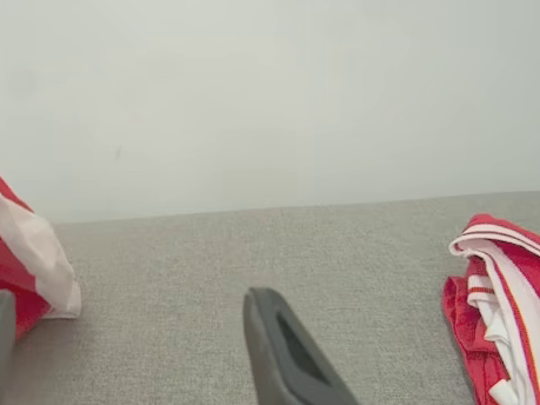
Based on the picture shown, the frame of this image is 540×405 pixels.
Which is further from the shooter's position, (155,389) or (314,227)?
(314,227)

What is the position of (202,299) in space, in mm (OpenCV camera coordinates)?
(-41, 60, 358)

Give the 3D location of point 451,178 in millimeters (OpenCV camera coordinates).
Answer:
(187, -23, 671)

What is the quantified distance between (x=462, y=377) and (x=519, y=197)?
0.853 feet

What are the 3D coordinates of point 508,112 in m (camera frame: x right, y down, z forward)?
(0.231, -0.085, 0.647)

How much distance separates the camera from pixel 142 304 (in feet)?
1.16

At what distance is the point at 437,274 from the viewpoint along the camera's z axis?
15.19 inches

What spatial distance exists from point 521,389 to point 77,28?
0.51 m

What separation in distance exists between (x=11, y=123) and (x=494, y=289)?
1.695 feet

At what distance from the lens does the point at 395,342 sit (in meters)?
0.32

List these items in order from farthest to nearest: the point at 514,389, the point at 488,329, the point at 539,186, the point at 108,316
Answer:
the point at 539,186
the point at 108,316
the point at 488,329
the point at 514,389

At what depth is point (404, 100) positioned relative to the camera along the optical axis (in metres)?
0.64

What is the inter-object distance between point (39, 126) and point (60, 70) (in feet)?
0.22

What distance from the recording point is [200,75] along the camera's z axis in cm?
61.1

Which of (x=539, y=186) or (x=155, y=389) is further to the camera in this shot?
(x=539, y=186)

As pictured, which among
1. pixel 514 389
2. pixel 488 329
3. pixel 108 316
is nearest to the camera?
pixel 514 389

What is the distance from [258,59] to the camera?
60.9 cm

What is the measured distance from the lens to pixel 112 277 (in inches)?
15.16

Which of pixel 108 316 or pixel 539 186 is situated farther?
pixel 539 186

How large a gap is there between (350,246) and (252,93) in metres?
0.26

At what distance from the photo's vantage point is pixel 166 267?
39.7 centimetres

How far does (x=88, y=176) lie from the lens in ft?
2.12

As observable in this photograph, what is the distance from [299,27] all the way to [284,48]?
23 millimetres
